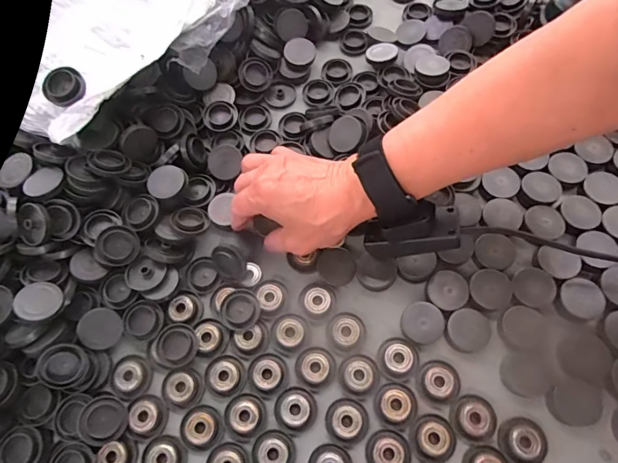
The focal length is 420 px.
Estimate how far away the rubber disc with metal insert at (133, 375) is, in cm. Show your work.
Endpoints: (130, 355), (130, 399)
Real size ≈ 3.5 cm
Size in pixels = 399 - 355 = 44 px
Depth = focal length × real size / size in pixels = 420 × 3.5 / 44 = 33.4 cm
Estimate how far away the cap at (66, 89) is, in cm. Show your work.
Endpoints: (42, 87), (85, 87)
Real size ≈ 3.6 cm
Size in pixels = 85 - 42 = 43 px
Depth = focal length × real size / size in pixels = 420 × 3.6 / 43 = 35.2 cm
